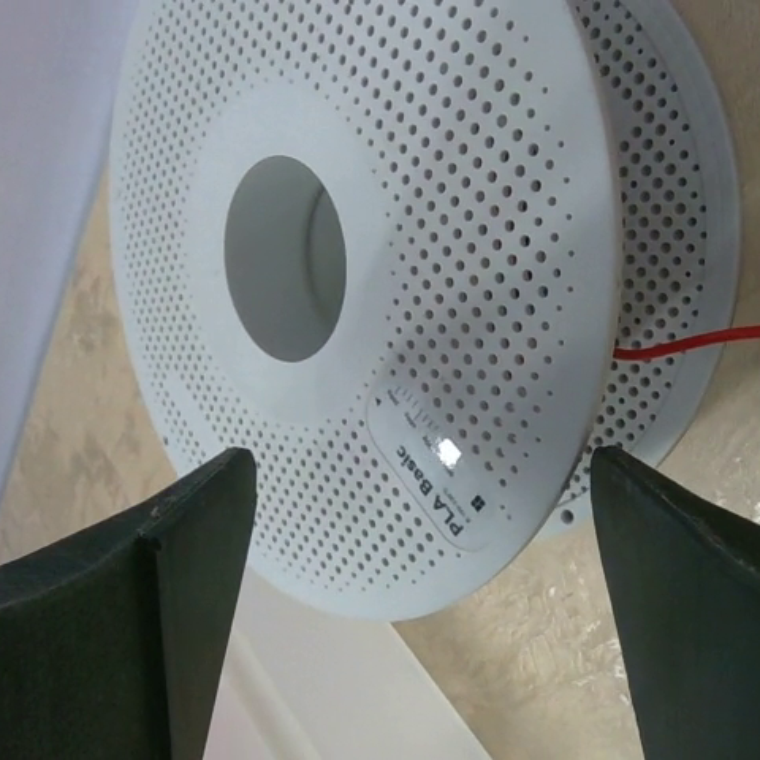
Q1. Sideways move to line up with the perforated disc at x=380, y=130, please. In inches, please. Reply in plain English.
A1. For the perforated disc at x=380, y=130: 0.4 in left.

Q2. In the approach direction, what's the distance between the fingertips and the perforated disc at x=380, y=130? In inches, please. Reply in plain English.
A2. Still 2.2 in.

